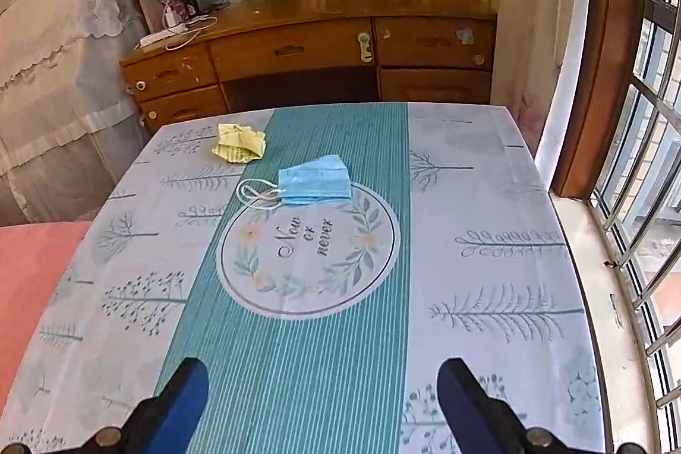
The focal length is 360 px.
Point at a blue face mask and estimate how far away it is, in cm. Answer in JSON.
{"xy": [312, 179], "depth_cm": 42.5}
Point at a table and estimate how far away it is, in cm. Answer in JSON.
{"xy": [487, 272], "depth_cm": 33.2}
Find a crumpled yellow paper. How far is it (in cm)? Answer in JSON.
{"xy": [239, 143], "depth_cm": 48.2}
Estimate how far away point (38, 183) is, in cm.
121.1
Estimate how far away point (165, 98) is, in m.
1.05
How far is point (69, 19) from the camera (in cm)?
81.5
